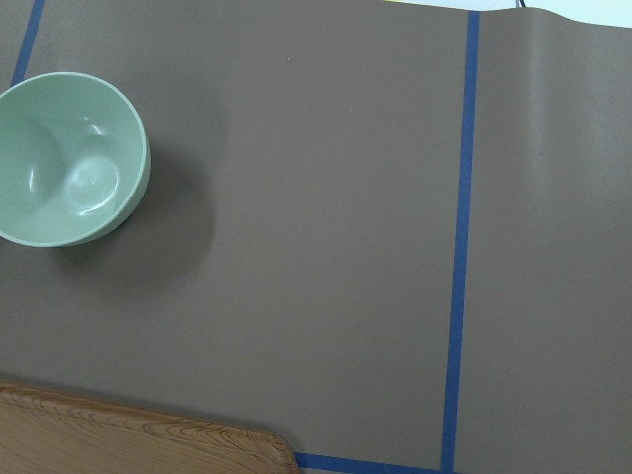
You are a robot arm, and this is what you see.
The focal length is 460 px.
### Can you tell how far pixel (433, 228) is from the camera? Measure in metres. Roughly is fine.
Roughly 0.38 m.

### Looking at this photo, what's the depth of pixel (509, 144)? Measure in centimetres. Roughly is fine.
About 40 cm from the camera.

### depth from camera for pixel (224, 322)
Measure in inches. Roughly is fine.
Roughly 14 in from the viewpoint.

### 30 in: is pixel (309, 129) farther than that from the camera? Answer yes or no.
No.

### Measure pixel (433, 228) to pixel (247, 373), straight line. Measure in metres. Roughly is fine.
Close to 0.19 m.

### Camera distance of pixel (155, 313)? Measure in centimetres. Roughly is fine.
36 cm or so.

